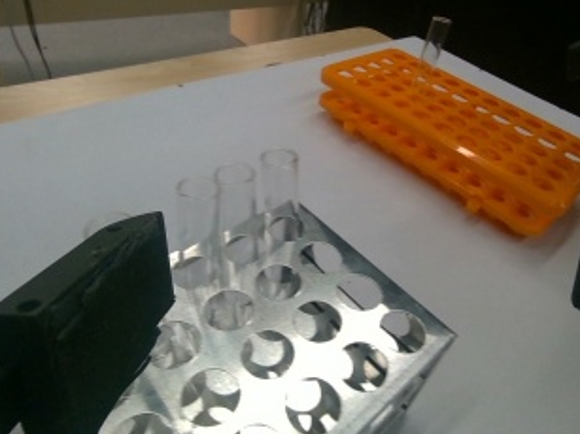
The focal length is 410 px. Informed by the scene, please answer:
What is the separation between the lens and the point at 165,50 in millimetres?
2016

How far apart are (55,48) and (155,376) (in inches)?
86.10

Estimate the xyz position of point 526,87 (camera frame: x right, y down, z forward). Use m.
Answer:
(0.643, -0.353, 1.057)

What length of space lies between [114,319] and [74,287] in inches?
0.41

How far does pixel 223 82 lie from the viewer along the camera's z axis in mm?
449

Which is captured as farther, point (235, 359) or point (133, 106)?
point (133, 106)

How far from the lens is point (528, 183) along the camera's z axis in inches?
11.12

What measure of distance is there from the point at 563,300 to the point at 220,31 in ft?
7.67

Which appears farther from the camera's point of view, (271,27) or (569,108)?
(271,27)

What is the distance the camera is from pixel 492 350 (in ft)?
0.78

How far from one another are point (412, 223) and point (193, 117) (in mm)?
223

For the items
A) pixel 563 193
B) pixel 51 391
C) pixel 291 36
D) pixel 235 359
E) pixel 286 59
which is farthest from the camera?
pixel 291 36

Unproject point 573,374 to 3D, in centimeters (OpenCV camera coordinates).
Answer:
(17.0, 9.5, 22.9)

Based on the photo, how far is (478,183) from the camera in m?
0.33

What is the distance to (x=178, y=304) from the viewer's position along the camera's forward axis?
0.519 feet

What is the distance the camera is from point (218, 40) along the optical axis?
7.102 ft

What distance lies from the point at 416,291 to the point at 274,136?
196 millimetres

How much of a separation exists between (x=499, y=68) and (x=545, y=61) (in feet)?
0.41

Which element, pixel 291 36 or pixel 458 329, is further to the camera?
pixel 291 36

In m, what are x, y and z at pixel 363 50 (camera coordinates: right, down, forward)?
(0.104, -0.234, 0.565)

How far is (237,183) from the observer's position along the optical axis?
15.3 cm

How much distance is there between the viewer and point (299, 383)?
0.14 meters

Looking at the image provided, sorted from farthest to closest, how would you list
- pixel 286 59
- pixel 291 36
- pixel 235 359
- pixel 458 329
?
pixel 291 36, pixel 286 59, pixel 458 329, pixel 235 359
